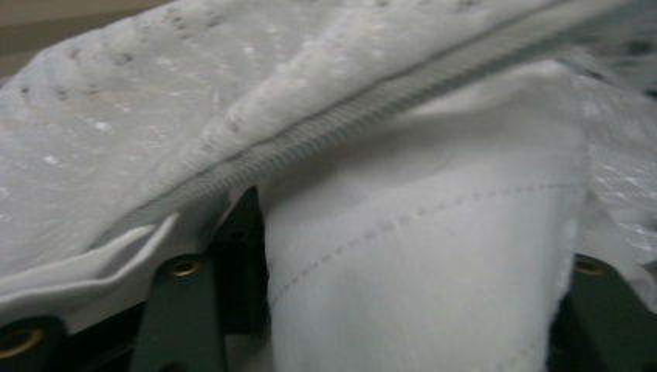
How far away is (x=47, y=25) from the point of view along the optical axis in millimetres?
1007

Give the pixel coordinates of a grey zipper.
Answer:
[364,123]

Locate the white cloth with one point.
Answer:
(419, 256)
